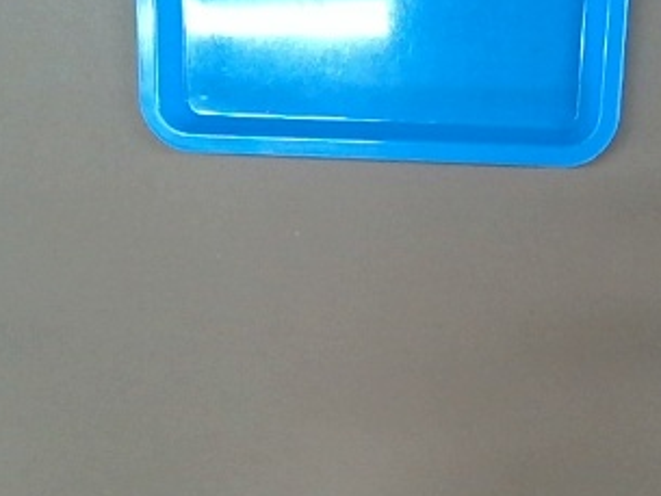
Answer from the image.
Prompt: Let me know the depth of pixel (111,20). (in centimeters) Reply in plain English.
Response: Seen from the camera, pixel (111,20) lies at a depth of 63.1 cm.

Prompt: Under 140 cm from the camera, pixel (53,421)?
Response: yes

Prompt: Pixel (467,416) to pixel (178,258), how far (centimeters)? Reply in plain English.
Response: As the crow flies, pixel (467,416) to pixel (178,258) is 25.2 cm.

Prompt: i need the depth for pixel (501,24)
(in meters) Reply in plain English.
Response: The distance between the lens and pixel (501,24) is 0.585 m.

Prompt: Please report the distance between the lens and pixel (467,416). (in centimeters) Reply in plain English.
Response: The distance between the lens and pixel (467,416) is 64.6 cm.

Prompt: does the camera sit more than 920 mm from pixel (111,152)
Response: no

